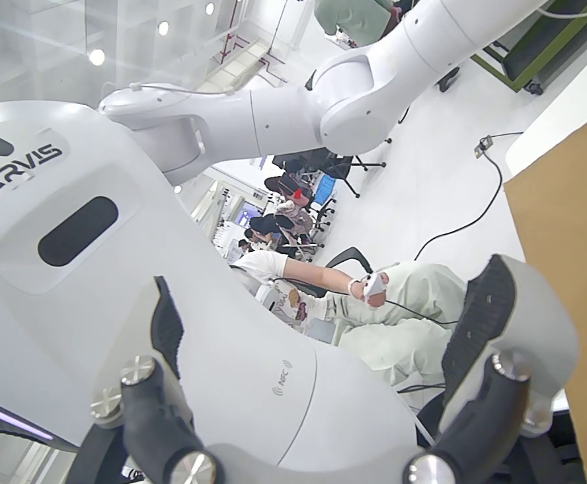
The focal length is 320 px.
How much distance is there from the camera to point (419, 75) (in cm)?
30.0

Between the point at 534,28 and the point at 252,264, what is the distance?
1.788 m

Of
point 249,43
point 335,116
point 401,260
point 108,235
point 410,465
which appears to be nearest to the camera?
point 410,465

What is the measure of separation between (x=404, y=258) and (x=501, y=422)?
219.8 cm

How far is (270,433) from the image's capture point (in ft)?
0.975

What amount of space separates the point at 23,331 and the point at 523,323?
276 millimetres

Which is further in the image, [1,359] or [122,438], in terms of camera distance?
[1,359]

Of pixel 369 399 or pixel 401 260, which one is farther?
pixel 401 260

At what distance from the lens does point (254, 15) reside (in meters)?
5.424

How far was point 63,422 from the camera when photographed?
23.8 centimetres

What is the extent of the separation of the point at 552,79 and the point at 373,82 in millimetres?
1840

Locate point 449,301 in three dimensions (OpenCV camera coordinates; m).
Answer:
(0.462, 0.183, 0.893)

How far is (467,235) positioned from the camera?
1613 millimetres

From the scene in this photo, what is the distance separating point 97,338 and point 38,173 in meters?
0.124

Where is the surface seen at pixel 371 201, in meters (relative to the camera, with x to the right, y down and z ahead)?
(0.821, -0.427, 3.412)

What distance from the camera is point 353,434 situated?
1.104 ft

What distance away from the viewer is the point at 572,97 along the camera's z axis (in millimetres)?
478

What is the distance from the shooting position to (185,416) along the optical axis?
7.7 centimetres

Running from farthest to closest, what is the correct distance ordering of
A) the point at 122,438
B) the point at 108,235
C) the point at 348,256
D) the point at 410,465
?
the point at 348,256 > the point at 108,235 > the point at 122,438 > the point at 410,465

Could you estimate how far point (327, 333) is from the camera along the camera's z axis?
1.080 metres

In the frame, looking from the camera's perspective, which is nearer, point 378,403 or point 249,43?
point 378,403

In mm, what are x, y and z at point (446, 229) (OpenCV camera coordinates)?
(910, -76, 1820)
